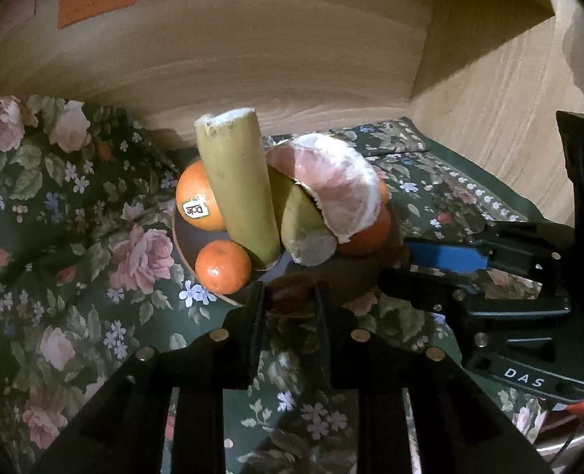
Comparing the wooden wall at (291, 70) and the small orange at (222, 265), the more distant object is the wooden wall.
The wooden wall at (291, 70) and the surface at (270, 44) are 0.045 meters apart.
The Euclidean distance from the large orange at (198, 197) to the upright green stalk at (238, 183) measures 0.056 meters.
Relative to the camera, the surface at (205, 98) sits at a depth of 0.231 meters.
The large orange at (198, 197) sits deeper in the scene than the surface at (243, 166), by 0.046 meters.
